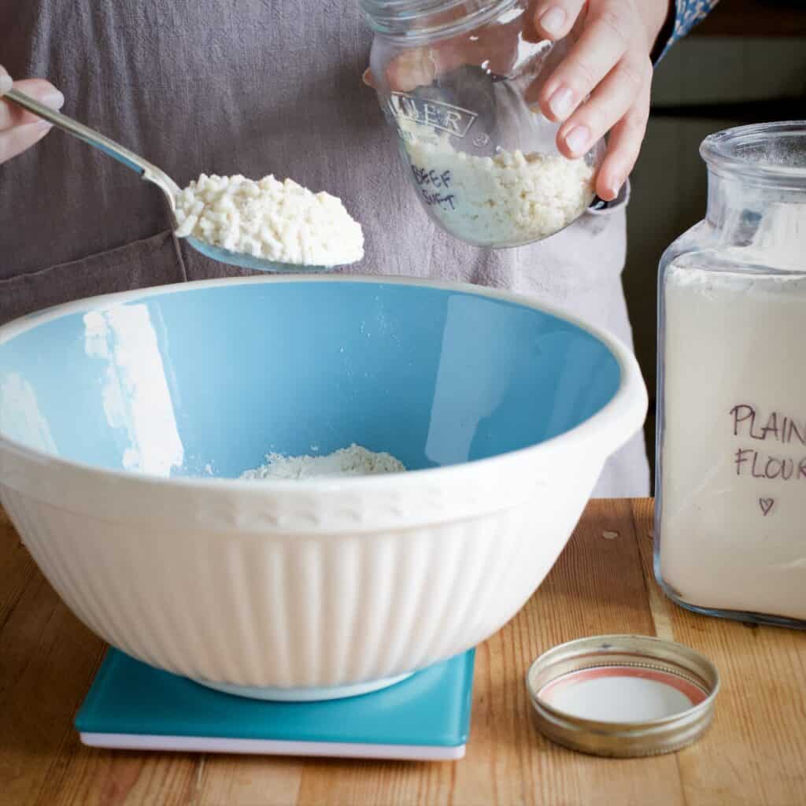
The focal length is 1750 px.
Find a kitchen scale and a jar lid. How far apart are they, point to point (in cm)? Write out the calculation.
Kitchen scale: at (278, 726), depth ~ 77.3 cm
Jar lid: at (623, 695), depth ~ 79.8 cm
Offset across the image ~ 15.6 cm
Depth offset = 79.8 - 77.3 = 2.5 cm
Distance = sqrt(offset across the image**2 + depth offset**2) = sqrt(15.6**2 + 2.5**2) = 15.8 cm
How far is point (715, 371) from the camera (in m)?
0.830
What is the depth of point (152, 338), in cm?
93.5
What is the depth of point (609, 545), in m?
0.941
